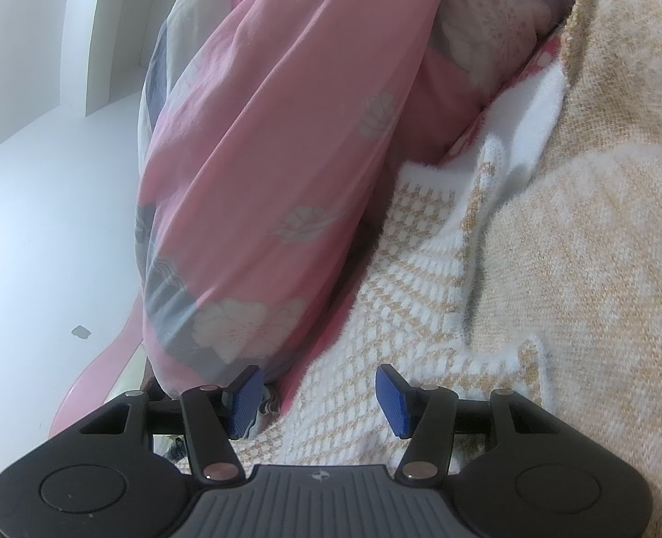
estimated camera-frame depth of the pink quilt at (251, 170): 8.4 inches
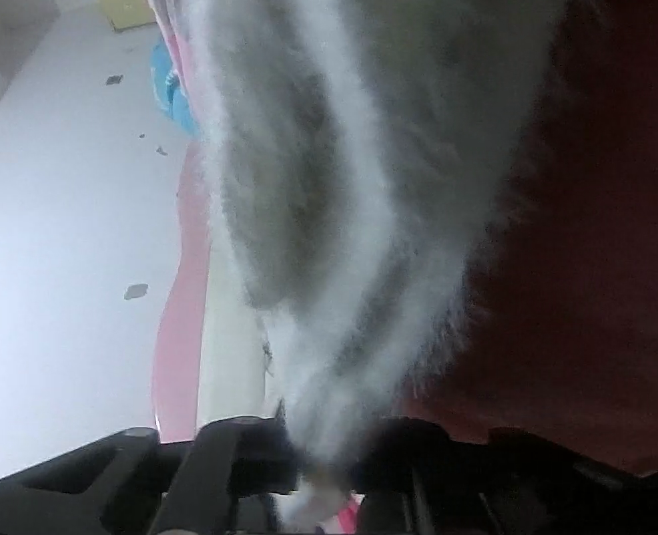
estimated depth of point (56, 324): 54.0 inches
